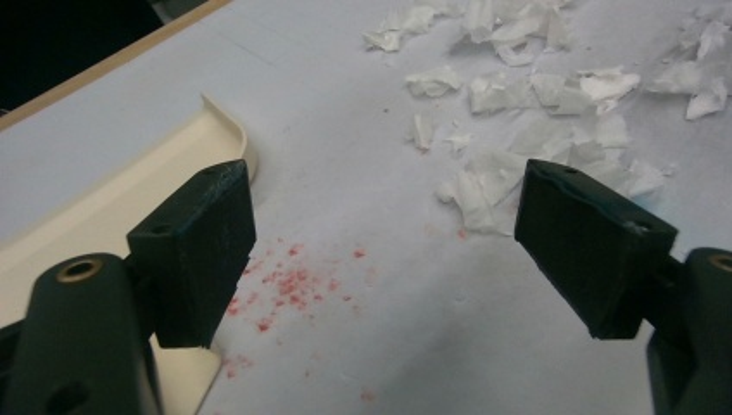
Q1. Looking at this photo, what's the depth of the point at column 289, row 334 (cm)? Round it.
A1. It's roughly 15 cm from the lens.

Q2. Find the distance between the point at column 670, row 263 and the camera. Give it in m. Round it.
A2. That's 0.07 m.

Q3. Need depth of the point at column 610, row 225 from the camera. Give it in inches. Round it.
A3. Approximately 3 in.

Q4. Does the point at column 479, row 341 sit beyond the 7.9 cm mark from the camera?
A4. yes

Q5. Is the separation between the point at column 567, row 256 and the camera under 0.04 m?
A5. no

